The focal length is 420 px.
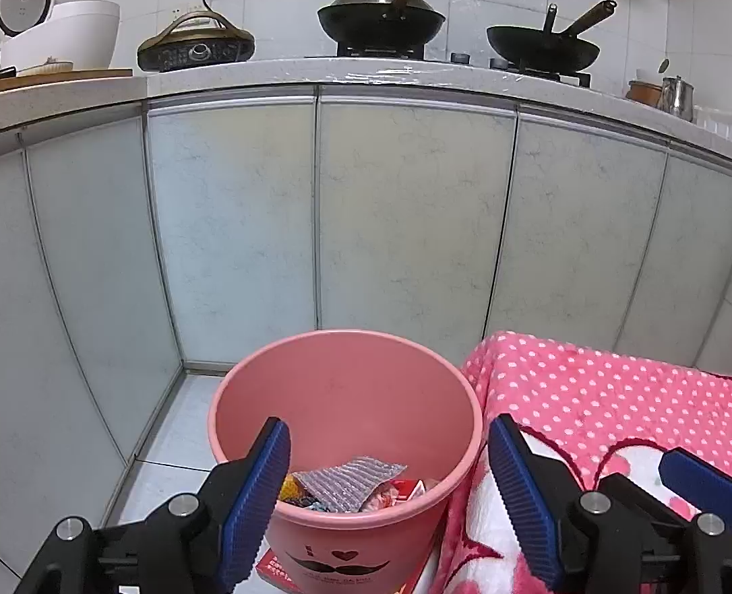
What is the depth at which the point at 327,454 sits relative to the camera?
46.3 cm

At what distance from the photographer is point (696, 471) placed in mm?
114

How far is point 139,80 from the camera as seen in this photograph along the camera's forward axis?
2.166ft

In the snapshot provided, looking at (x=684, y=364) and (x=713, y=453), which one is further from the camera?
(x=684, y=364)

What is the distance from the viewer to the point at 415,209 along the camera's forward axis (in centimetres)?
83.3

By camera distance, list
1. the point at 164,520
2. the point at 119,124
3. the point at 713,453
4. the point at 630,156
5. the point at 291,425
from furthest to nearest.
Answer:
1. the point at 630,156
2. the point at 119,124
3. the point at 291,425
4. the point at 713,453
5. the point at 164,520

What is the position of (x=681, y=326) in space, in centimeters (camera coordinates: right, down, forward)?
(91.0, 7.3, 94.8)

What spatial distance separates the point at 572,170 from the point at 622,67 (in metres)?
0.79

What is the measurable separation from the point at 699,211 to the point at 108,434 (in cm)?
142.9

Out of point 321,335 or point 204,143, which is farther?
point 204,143

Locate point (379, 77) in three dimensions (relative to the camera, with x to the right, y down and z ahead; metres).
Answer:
(0.019, -0.412, 0.701)

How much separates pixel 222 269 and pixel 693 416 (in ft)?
2.95

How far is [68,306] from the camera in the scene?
55.5 centimetres

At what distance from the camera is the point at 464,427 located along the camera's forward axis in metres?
0.33

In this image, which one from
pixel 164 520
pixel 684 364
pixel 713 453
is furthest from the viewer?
pixel 684 364

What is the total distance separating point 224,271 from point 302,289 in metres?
0.19

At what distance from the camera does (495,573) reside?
0.632 feet

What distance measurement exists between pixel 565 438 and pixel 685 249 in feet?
2.91

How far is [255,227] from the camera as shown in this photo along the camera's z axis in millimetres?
857

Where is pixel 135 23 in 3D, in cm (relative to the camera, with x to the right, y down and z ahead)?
(-83.0, -97.3, 106.6)

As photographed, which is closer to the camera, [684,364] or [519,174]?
[519,174]

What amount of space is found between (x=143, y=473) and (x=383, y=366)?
0.69 metres

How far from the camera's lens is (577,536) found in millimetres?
63
